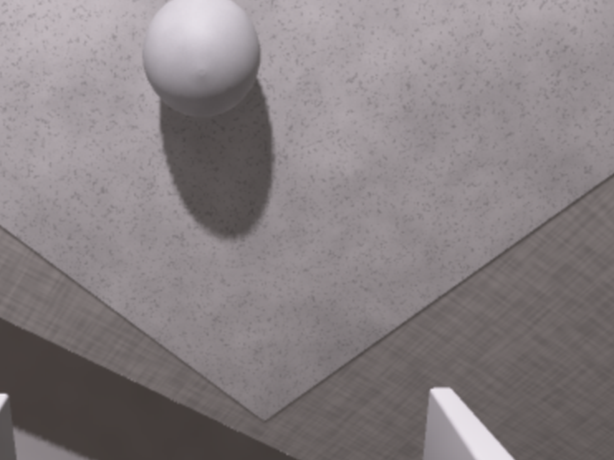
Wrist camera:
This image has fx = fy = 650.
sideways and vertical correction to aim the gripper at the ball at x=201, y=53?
0.3 inches to the left and 3.1 inches up should do it.
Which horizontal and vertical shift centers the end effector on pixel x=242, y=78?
Jog 0.6 inches to the right and 2.6 inches up.
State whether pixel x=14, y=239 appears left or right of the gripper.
I'm going with left.
